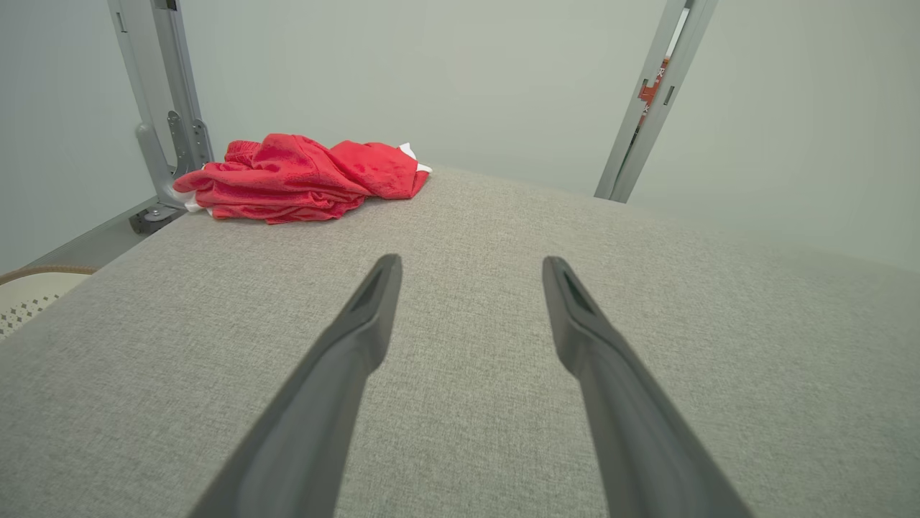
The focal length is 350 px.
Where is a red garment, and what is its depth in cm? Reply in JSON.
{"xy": [285, 180], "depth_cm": 29.2}
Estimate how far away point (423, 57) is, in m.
0.701
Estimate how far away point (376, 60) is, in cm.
71.9
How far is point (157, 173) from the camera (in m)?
0.798
